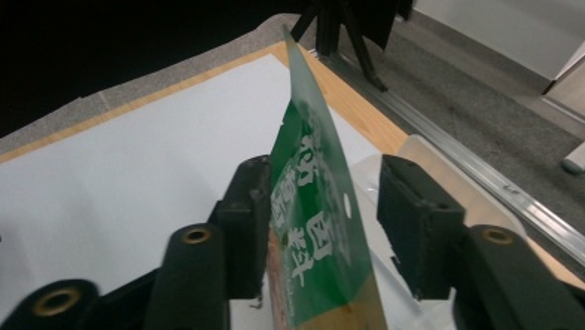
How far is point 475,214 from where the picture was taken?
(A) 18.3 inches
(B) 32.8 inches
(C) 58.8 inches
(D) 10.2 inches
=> (D)
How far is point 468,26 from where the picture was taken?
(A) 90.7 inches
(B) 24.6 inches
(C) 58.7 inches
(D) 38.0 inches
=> (C)
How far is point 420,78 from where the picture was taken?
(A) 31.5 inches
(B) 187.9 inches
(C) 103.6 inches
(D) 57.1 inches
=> (D)
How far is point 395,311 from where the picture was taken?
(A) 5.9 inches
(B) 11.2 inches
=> (B)
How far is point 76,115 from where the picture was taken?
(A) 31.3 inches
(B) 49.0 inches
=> (B)
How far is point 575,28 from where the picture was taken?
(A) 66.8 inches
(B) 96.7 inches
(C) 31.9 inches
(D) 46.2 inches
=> (D)
